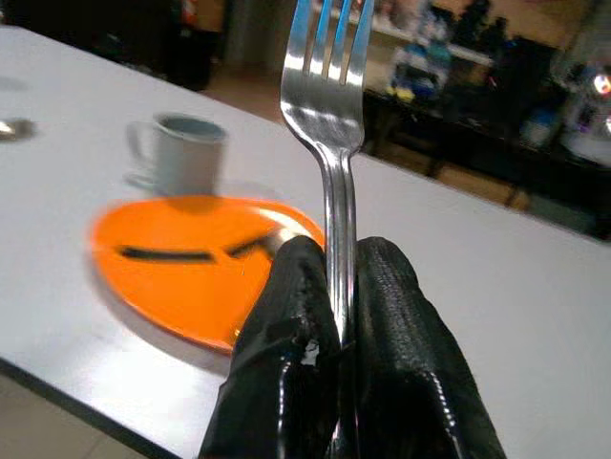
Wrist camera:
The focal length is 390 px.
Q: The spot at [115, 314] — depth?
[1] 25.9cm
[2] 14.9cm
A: [1] 25.9cm
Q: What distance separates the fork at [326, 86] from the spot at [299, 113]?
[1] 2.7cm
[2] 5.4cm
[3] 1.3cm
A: [3] 1.3cm
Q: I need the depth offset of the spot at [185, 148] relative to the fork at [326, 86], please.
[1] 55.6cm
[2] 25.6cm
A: [2] 25.6cm
